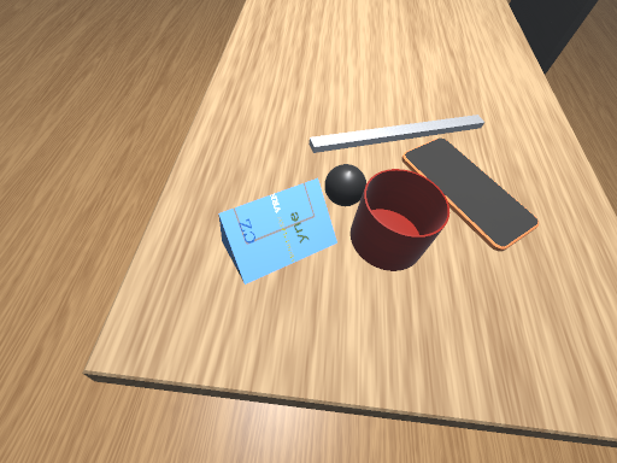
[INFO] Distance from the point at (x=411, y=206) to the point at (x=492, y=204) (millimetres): 104 millimetres
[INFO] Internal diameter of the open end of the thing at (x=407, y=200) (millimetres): 73 millimetres
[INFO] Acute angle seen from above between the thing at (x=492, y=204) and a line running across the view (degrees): 56 degrees
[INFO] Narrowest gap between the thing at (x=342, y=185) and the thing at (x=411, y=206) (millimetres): 5 millimetres
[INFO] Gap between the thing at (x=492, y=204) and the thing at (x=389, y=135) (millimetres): 12 millimetres
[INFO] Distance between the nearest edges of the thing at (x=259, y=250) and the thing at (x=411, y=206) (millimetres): 14 millimetres
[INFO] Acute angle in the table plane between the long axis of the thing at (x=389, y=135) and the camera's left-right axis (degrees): 19 degrees
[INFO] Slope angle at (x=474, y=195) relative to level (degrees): 0 degrees
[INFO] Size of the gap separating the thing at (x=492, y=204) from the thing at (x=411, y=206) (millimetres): 52 millimetres
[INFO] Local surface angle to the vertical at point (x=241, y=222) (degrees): 49 degrees
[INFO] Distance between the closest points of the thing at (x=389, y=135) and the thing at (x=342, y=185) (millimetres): 52 millimetres
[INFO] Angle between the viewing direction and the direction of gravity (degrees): 36 degrees
